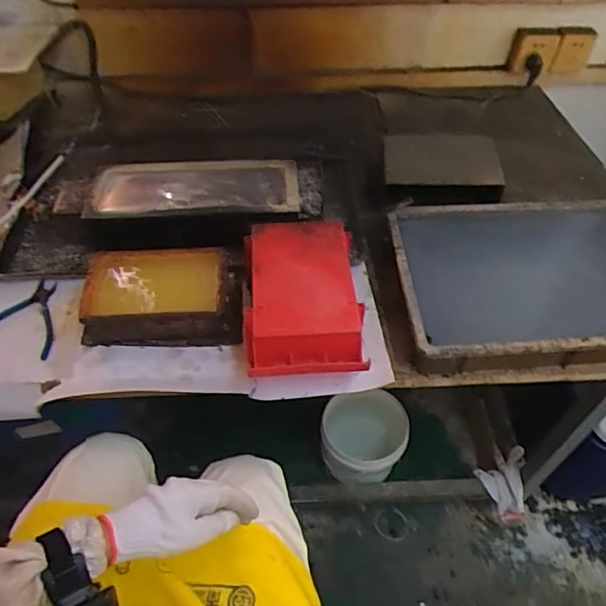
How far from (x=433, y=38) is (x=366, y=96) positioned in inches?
7.57

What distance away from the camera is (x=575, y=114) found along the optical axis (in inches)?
54.37

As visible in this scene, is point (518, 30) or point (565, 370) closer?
point (565, 370)

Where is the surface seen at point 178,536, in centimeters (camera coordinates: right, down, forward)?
(-12.0, 22.5, 50.1)

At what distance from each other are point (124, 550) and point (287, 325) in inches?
11.81

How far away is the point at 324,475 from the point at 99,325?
89.6cm

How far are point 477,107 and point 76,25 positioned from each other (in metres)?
0.91

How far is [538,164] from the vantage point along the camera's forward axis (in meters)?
1.09

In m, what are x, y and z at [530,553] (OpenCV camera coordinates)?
(0.599, 0.658, 1.369)

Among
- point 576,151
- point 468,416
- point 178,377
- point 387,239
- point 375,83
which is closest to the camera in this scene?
point 178,377

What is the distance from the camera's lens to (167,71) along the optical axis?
1.20 m

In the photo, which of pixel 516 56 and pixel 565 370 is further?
pixel 516 56

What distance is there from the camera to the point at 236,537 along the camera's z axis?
609 mm

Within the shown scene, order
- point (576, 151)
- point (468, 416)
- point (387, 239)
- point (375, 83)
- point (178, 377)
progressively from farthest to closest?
point (468, 416) → point (375, 83) → point (576, 151) → point (387, 239) → point (178, 377)

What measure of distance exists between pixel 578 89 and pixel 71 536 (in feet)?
4.69

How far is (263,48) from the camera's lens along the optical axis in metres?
1.22

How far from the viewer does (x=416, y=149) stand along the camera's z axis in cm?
96.7

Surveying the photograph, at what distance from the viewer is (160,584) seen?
1.806ft

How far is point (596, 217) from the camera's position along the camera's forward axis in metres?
0.90

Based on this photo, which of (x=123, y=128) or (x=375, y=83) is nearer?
(x=123, y=128)

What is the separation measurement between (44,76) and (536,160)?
3.518 feet

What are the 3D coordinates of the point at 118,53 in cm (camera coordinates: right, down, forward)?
(-41.4, -56.0, 116.9)

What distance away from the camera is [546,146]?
1134 mm
